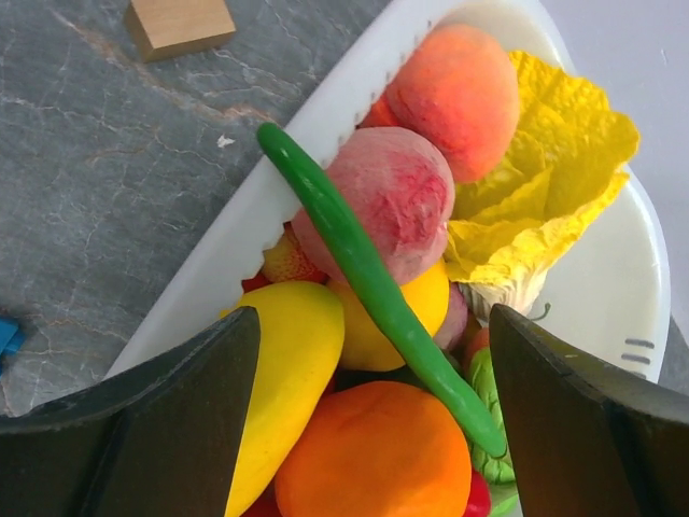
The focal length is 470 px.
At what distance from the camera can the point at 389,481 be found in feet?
0.574

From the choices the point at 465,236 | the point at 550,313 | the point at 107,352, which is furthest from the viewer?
the point at 550,313

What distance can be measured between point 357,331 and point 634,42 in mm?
433

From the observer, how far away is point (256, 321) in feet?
0.483

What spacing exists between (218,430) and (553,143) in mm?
231

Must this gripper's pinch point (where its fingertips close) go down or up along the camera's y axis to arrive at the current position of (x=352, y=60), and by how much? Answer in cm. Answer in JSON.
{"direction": "up", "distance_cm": 8.9}

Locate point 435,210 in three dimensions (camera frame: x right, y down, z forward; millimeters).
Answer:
(35, -18, 174)

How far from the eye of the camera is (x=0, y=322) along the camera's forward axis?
20.4cm

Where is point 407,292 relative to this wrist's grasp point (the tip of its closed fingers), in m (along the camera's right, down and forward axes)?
(0.023, -0.002, 0.085)

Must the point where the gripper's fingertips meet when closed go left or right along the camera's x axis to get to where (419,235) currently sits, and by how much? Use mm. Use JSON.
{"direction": "right", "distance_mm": 19}

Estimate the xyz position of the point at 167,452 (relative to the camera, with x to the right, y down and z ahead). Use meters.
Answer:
(-0.032, 0.036, 0.087)

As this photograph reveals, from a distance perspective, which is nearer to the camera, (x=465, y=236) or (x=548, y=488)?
(x=548, y=488)

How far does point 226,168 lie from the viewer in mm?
292

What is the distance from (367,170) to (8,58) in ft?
0.625

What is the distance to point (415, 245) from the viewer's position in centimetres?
17.6

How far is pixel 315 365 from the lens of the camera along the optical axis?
0.172 meters

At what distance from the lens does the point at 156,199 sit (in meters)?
0.270

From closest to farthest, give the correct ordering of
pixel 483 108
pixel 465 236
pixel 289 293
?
pixel 289 293 → pixel 483 108 → pixel 465 236

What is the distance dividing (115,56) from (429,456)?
0.257m

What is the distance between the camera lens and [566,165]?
247mm

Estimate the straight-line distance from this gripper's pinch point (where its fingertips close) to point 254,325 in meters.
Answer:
0.037

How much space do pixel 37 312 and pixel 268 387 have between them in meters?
0.147

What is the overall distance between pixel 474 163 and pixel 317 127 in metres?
0.091

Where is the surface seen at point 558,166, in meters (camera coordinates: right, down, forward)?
(0.119, -0.051, 0.250)

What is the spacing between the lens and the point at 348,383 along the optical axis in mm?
233

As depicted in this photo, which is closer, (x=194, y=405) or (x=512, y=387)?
(x=194, y=405)

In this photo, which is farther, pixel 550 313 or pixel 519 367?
pixel 550 313
